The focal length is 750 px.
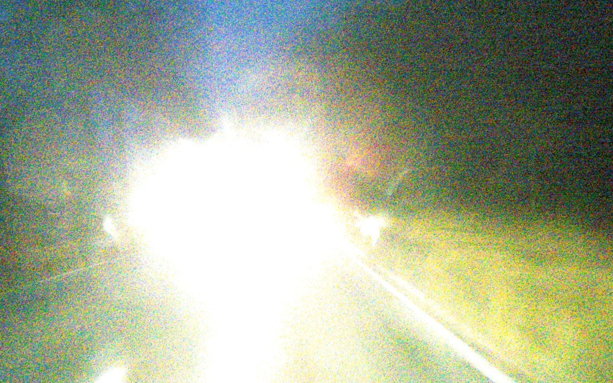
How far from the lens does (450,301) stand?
1086 centimetres

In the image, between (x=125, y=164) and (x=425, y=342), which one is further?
(x=125, y=164)

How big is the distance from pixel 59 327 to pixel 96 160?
1154 inches

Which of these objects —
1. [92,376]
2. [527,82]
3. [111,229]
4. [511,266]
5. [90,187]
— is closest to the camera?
[92,376]

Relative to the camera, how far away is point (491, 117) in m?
26.0

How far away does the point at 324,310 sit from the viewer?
11398 millimetres

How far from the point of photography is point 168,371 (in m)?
6.92

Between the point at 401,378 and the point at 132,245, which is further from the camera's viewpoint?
the point at 132,245

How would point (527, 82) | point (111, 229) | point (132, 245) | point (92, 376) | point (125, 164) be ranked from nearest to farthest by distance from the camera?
point (92, 376), point (527, 82), point (111, 229), point (132, 245), point (125, 164)

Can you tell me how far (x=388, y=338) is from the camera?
29.2ft

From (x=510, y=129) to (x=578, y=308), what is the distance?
1555 centimetres

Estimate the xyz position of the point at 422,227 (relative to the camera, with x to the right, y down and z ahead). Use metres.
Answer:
(4.31, 1.26, 27.73)

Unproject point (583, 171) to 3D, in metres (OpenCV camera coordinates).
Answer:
(6.89, -0.48, 18.59)

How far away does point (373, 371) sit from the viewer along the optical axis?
7.00 meters

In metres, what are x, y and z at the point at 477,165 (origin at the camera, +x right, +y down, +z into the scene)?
(6.72, -0.97, 29.50)

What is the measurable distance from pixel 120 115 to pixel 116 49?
1489 cm

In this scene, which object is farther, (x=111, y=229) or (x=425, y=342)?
(x=111, y=229)

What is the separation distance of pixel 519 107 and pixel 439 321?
50.0 feet

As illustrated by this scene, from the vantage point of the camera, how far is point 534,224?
68.1 ft

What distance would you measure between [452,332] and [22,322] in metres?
5.65

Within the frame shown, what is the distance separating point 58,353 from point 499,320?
16.5 feet

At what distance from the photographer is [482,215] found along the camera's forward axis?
28.9 m

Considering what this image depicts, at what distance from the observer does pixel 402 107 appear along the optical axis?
41.5 m
